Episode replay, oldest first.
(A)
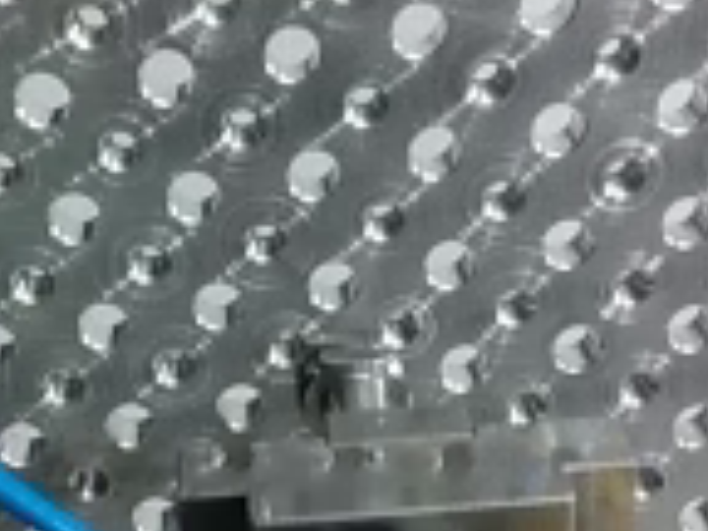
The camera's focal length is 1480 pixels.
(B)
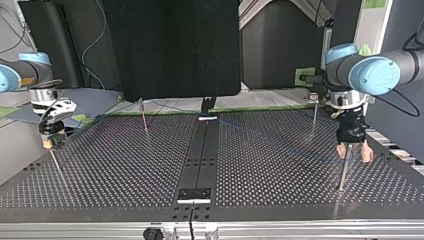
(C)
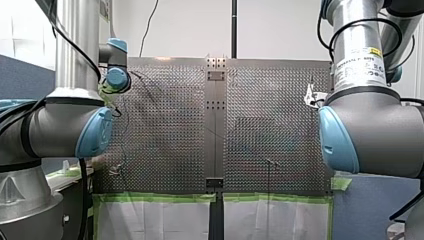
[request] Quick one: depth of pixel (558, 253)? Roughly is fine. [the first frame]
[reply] about 252 millimetres
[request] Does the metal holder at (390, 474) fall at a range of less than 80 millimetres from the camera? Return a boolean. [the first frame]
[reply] false
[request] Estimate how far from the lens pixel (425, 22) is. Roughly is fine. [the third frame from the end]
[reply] about 235 millimetres
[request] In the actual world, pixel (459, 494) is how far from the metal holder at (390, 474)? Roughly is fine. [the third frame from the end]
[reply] about 7 millimetres
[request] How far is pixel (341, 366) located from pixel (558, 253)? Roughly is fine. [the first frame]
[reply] about 41 millimetres
